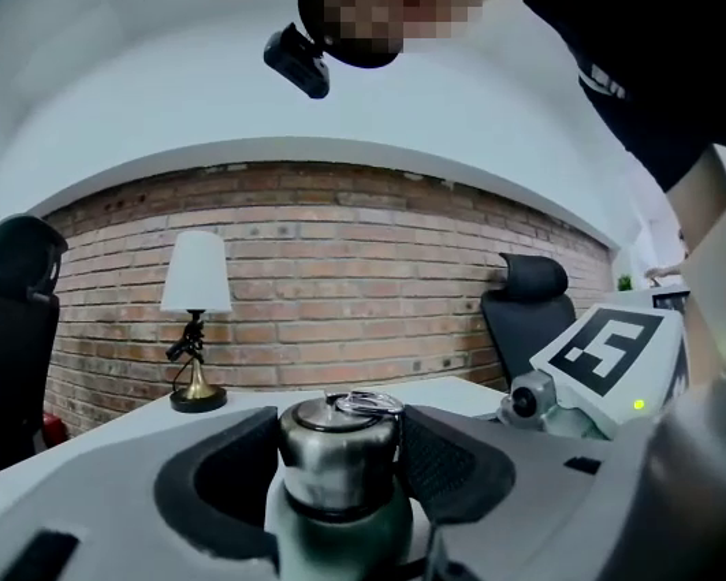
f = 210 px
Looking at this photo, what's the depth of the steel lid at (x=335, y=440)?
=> roughly 6.6 centimeters
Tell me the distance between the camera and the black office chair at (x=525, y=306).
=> roughly 59.5 centimeters
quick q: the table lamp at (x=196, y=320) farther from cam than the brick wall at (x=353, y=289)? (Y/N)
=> N
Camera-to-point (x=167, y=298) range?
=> roughly 29.4 centimeters
